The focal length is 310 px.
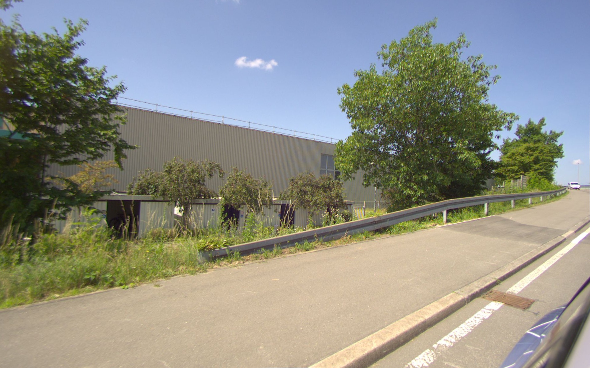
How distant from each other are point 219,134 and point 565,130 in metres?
48.3

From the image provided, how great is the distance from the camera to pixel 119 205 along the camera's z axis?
66.6ft

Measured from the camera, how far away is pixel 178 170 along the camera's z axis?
1714cm

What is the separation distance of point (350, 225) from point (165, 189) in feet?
45.6

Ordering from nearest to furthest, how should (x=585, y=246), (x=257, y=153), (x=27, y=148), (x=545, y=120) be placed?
(x=27, y=148) → (x=585, y=246) → (x=257, y=153) → (x=545, y=120)

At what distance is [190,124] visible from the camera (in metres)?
28.0

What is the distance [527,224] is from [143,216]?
17.2 metres

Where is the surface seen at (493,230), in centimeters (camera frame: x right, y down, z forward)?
(550, 130, 832)

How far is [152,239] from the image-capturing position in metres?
16.7

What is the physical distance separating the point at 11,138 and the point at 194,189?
12856mm

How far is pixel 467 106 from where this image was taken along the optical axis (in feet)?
56.5

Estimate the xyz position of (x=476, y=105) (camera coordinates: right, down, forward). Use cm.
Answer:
(976, -379, 1603)

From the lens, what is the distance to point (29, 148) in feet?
19.5

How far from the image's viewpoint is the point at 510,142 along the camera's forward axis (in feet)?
155

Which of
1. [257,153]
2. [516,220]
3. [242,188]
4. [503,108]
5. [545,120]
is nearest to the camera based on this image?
[516,220]

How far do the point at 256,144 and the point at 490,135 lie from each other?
820 inches

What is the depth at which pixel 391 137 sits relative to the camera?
17.1 meters

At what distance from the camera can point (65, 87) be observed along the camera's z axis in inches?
244

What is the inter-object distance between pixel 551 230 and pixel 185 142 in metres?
26.1

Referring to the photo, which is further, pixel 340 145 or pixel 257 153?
pixel 257 153

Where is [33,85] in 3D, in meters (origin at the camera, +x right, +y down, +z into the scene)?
(-5.11, -1.82, 6.04)

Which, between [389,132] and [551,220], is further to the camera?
[389,132]

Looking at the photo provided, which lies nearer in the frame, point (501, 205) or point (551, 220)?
point (551, 220)
